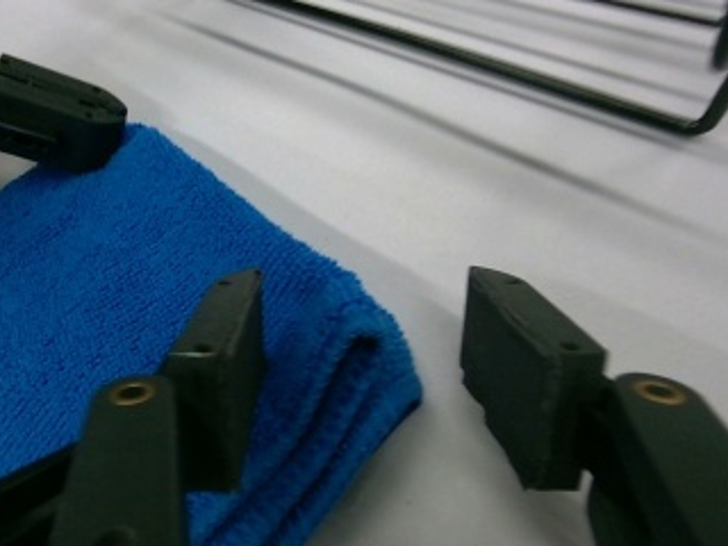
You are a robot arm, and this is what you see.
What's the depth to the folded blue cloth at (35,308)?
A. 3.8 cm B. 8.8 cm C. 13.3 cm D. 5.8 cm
C
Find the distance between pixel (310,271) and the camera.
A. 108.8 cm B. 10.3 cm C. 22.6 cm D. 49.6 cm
B
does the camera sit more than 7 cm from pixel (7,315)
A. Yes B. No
A
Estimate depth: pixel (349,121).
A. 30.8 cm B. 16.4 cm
B
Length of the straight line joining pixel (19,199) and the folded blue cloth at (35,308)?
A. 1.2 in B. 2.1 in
B
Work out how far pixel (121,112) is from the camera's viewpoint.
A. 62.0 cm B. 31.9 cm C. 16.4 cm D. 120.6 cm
C
